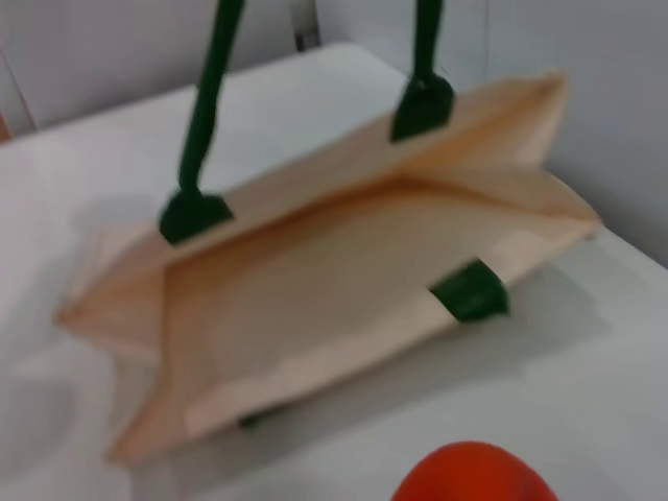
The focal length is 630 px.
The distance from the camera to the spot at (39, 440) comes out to 413 millimeters.
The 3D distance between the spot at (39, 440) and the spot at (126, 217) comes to 250 millimeters.
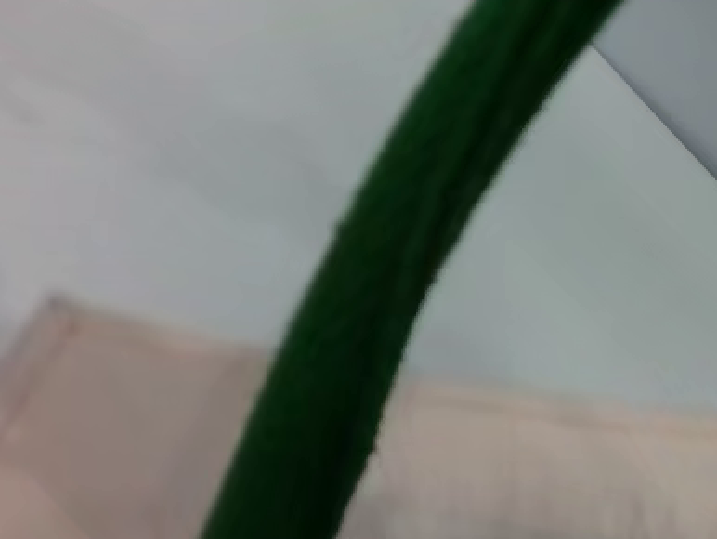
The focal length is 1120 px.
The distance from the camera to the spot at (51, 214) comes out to 451 millimeters.
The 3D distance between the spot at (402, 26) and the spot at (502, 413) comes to 268 millimeters.
